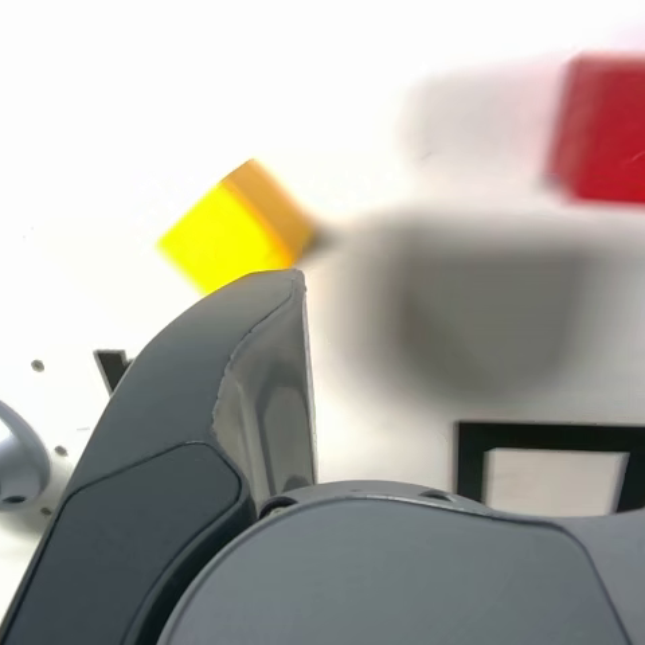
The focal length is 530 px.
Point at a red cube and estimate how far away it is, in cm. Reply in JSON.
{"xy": [642, 128], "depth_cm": 14.8}
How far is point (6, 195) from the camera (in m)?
0.251
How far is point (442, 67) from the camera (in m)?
0.187
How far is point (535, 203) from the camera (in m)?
0.203
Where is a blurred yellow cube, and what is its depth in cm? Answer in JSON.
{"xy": [233, 231], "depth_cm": 19.1}
